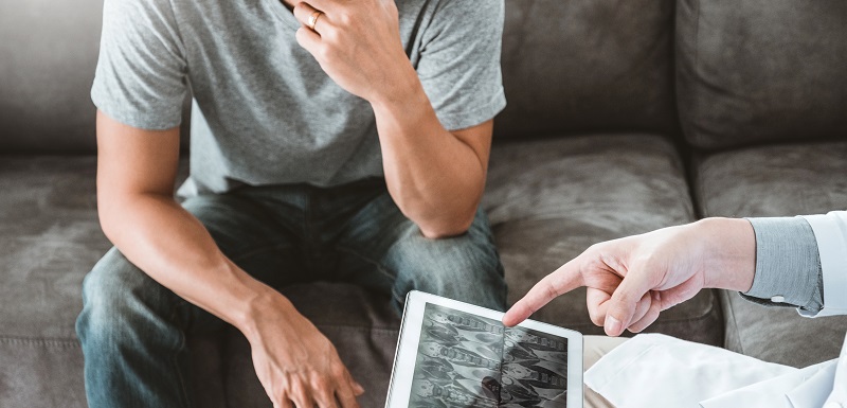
**0.17 feet wide hole, the light blue shirt cuff pass or not
Answer yes or no.**
No

**farther from camera: the couch cushion near 590,213 or the light blue shirt cuff?**
couch cushion

**The light blue shirt cuff near 787,265 to the couch cushion near 590,213, how far in feet? Just the number.**
1.5

